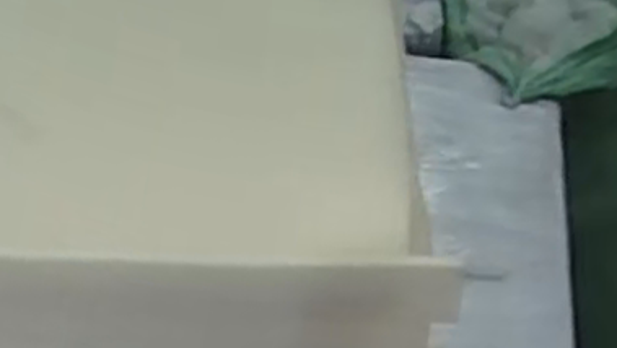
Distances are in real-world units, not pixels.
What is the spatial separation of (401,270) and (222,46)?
19.08 inches

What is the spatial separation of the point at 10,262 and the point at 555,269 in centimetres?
50.6

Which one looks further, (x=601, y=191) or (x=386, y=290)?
(x=601, y=191)

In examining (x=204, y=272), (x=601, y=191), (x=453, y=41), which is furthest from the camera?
(x=601, y=191)

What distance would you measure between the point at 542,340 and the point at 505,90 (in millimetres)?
320

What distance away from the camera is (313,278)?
77.3 centimetres

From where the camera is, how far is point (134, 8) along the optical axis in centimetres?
116.3

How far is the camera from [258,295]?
77.6 cm

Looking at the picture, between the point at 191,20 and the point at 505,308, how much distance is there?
451mm

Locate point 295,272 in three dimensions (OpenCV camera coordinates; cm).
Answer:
(-0.9, 6.8, 76.7)

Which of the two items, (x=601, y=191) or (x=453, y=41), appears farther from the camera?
(x=601, y=191)

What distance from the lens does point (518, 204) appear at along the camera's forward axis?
1055 mm

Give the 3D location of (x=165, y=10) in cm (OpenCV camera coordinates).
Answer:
(-15.2, -17.4, 116.5)

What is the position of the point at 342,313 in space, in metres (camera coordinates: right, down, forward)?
(0.023, 0.098, 0.790)

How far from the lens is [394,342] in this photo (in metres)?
0.802

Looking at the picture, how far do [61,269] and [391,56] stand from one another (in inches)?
22.92

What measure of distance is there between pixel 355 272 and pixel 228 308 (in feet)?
0.307

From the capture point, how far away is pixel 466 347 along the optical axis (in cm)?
91.6

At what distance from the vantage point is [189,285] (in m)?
0.767

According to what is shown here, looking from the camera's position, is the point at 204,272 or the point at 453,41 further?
the point at 453,41

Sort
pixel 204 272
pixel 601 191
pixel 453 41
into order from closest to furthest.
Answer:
pixel 204 272 < pixel 453 41 < pixel 601 191

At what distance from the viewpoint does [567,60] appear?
3.932 ft

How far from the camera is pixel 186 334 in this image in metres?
0.811
